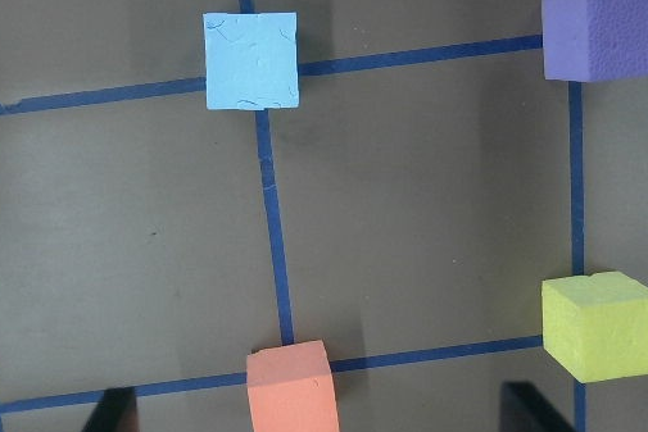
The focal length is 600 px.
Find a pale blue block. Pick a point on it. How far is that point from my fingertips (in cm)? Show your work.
Where the fingertips would meet: at (314, 398), depth ≈ 16.0 cm
Pale blue block: at (249, 48), depth ≈ 37.9 cm
Ahead = object depth − fingertip depth = 37.9 − 16.0 = 21.9 cm
Right of the fingertips ≈ -2.5 cm
Down from the fingertips ≈ -14.4 cm
Distance = √(ahead² + right² + down²) = √(21.9² + (-2.5)² + (-14.4)²) = 26.3 cm
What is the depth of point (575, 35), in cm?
39.3
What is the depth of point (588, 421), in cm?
49.8
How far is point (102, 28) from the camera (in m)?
0.43
